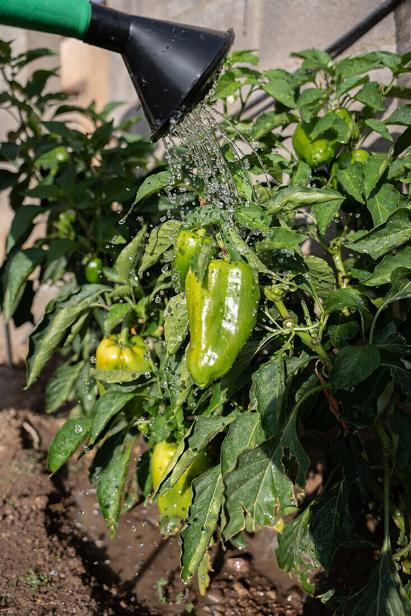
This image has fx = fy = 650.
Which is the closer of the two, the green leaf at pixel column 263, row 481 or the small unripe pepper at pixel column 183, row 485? Of the green leaf at pixel column 263, row 481 and the small unripe pepper at pixel column 183, row 485, nearest the camera position is the green leaf.
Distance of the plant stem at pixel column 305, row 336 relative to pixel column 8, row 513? The distance of pixel column 8, row 513 from the plant stem at pixel column 305, row 336 is about 0.491 m.
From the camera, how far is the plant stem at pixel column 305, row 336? The plant stem at pixel column 305, row 336 has a depth from the camera of 0.653 m.
